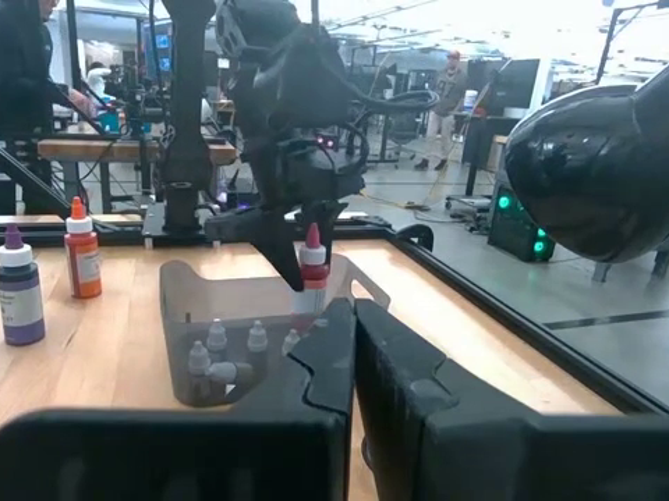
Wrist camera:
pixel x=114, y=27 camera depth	288 centimeters
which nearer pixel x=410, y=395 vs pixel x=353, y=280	pixel x=410, y=395
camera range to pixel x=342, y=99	36 centimeters
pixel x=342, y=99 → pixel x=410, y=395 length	33 centimeters
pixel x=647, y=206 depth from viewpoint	30 centimeters
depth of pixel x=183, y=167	68 centimeters
